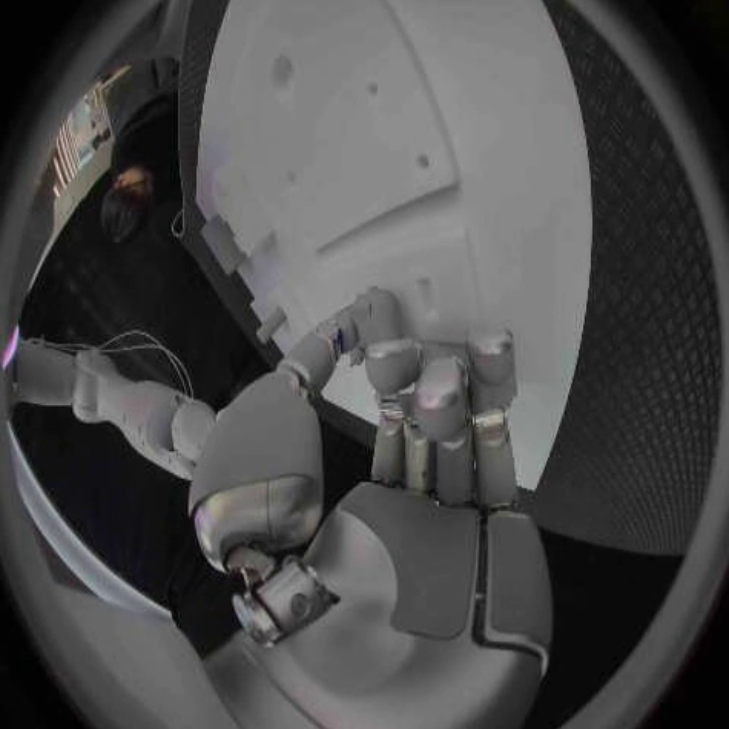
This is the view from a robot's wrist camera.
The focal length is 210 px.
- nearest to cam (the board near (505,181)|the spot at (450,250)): board near (505,181)
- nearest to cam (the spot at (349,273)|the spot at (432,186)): spot at (432,186)
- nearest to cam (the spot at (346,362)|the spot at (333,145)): spot at (333,145)
